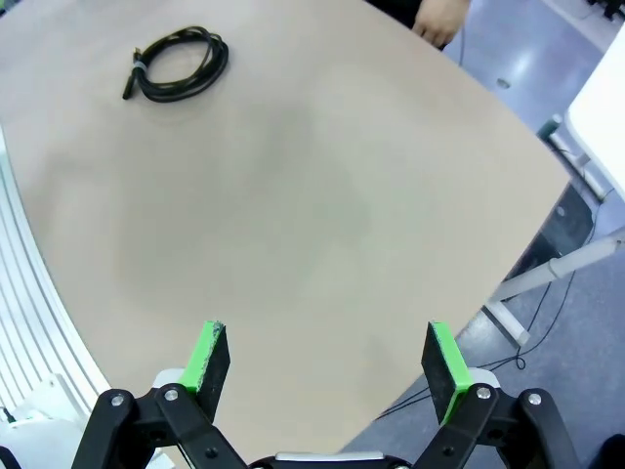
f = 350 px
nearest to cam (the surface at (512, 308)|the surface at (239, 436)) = The surface at (239, 436).
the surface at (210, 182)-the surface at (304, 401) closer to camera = The surface at (304, 401).
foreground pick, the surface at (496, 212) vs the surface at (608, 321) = The surface at (496, 212).
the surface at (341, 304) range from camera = 33.9cm.
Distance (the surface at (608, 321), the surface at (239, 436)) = 169.8cm.
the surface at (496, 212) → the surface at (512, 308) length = 104.5cm.
